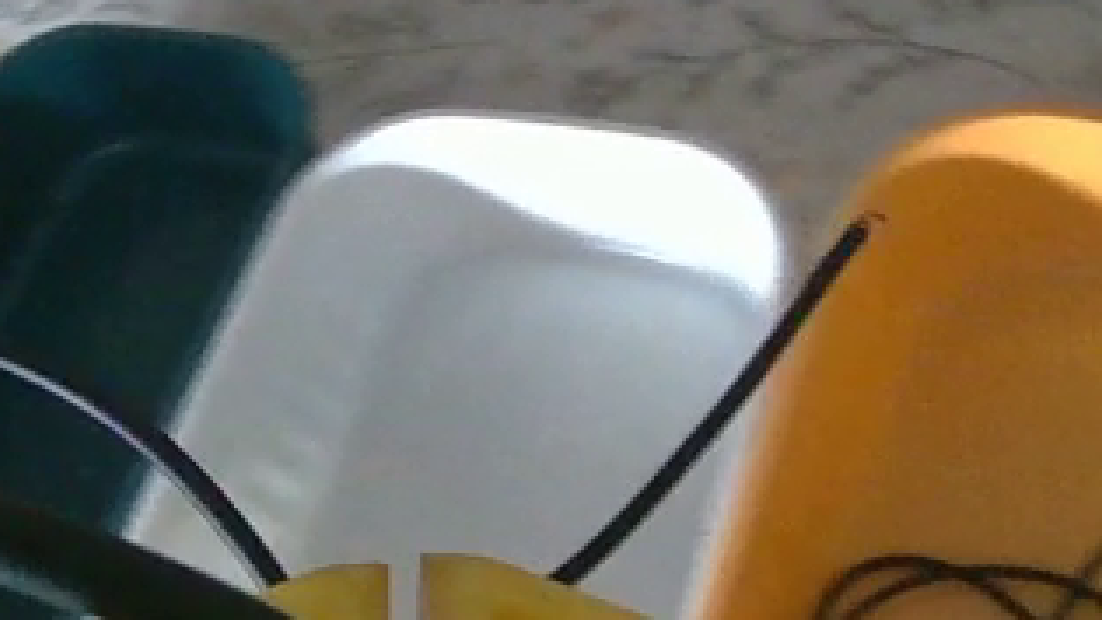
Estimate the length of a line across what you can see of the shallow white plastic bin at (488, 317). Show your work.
True size ≈ 14.1 cm
Opposite edges: (297, 180), (641, 478)
Apparent size = √((641 − 297)² + (478 − 180)²) = 455 px
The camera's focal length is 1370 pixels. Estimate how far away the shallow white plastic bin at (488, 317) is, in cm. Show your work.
Distance = focal length × true size ÷ apparent size = 1370 × 14.1 ÷ 455 = 42.5 cm
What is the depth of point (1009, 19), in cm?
46.2
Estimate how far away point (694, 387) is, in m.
0.421
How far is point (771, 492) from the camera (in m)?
0.338
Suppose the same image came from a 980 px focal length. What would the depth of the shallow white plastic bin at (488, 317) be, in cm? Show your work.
Distance = focal length × true size ÷ apparent size = 980 × 14.1 ÷ 455 = 30.4 cm
